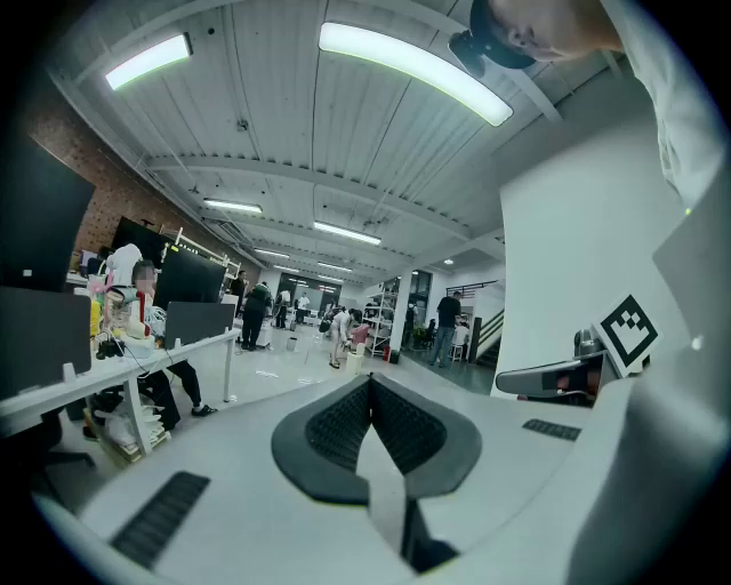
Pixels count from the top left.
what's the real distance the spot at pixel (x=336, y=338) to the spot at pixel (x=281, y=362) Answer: 1.15 m
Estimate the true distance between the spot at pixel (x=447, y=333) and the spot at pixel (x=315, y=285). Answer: 4.20 m
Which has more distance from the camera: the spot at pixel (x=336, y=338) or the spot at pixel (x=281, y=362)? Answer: The spot at pixel (x=336, y=338)
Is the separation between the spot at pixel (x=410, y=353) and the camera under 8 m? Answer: Yes
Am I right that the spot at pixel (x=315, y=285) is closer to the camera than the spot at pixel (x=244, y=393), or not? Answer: No
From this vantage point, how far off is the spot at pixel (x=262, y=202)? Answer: 2.99 m
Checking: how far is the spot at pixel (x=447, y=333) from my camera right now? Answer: 3.56 m
